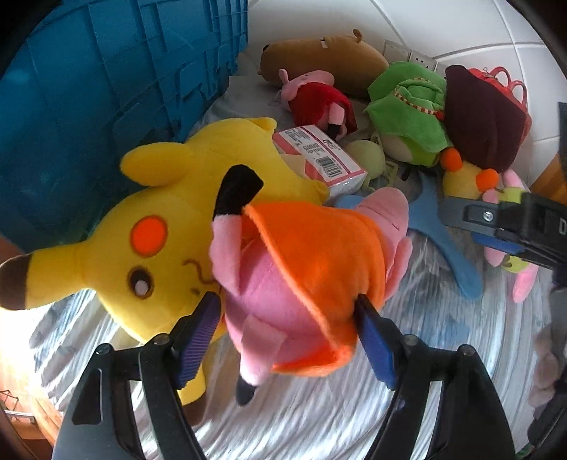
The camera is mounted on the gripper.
From the viewpoint of this photo, the red dress at column 319, row 103 is 27.9 cm away.
From the viewpoint of this photo, point column 237, row 141 is 16.0 cm away.
From the viewpoint of this photo, the orange dress at column 301, row 276 is 9.2 cm away.
From the viewpoint of this photo, the pink-and-white packet at column 322, row 155 is 25.1 cm away.
From the viewpoint of this photo, the yellow mouse toy at column 159, row 226 is 11.6 cm away.
From the viewpoint of this photo, the green plush at column 407, row 113 is 24.6 cm away.
The pink-and-white packet at column 322, row 155 and the yellow mouse toy at column 159, row 226 are 20.5 cm apart.
The vector from the red dress at column 319, row 103 to the long brown plush at column 326, row 57 has a length of 17.5 cm.
